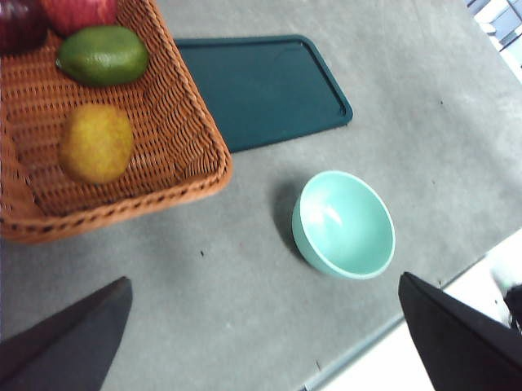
Relative to the end effector, the green fruit near (100, 56) falls on the left.
The distance separating the bowl near (343, 231) from the fingertips is 33.5 centimetres.
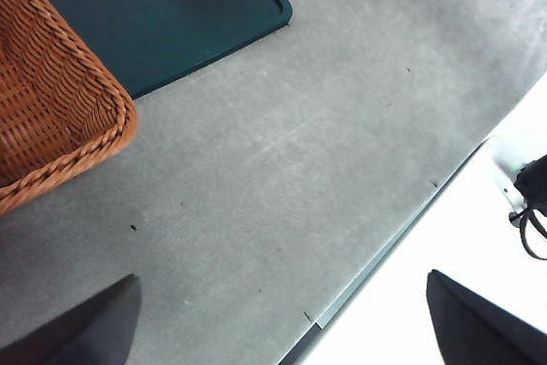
Relative to the end effector, the brown wicker basket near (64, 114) falls on the left.
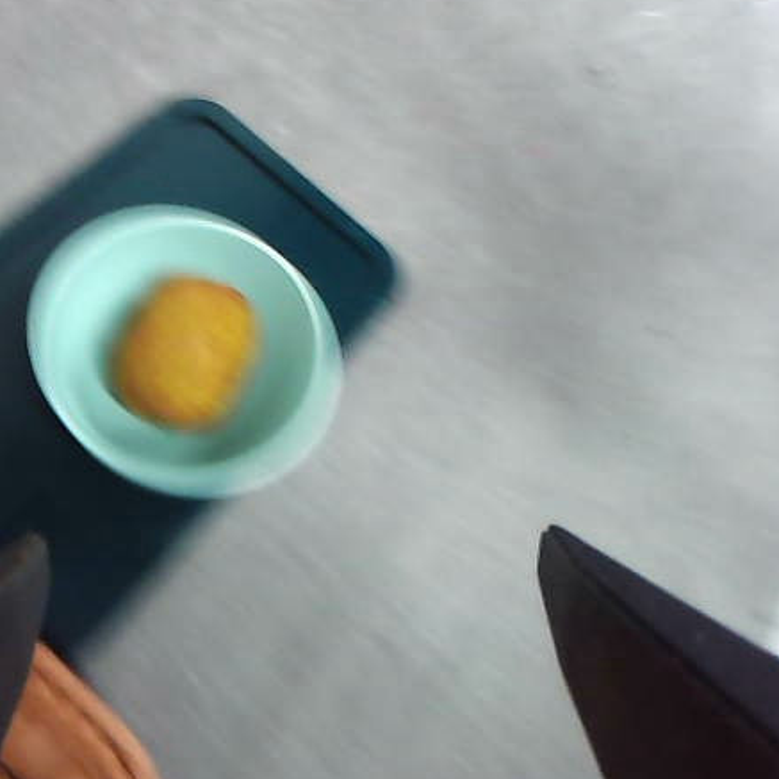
Relative to the end effector, the bowl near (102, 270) falls on the left.
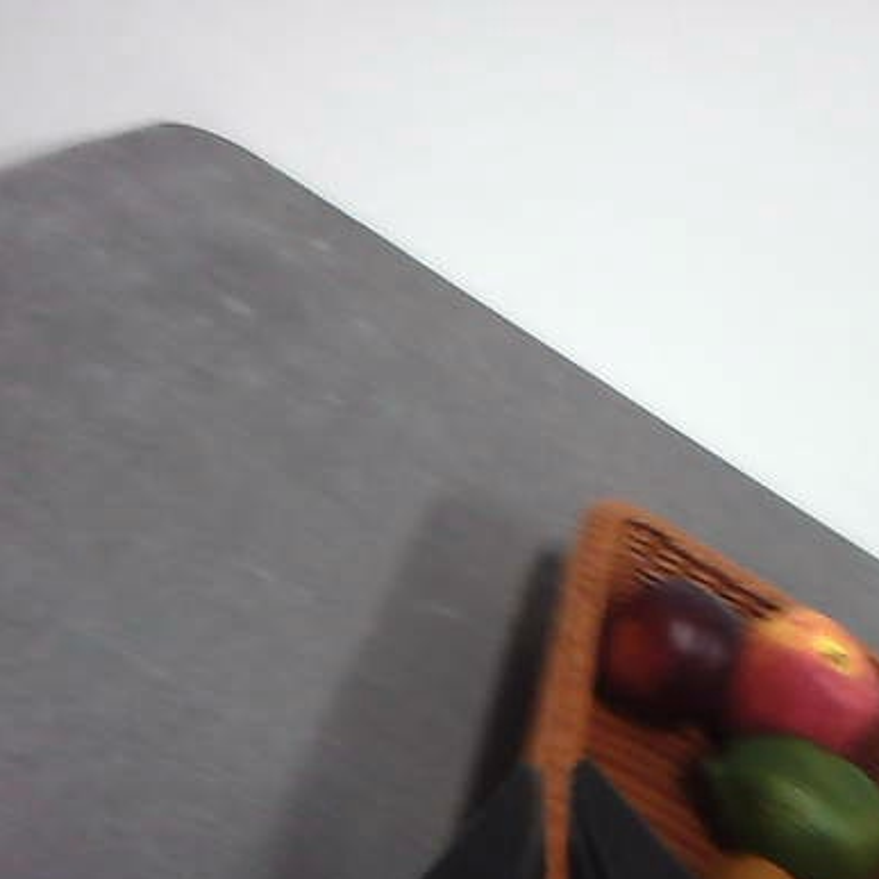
Relative to the end effector, the green fruit falls on the right.
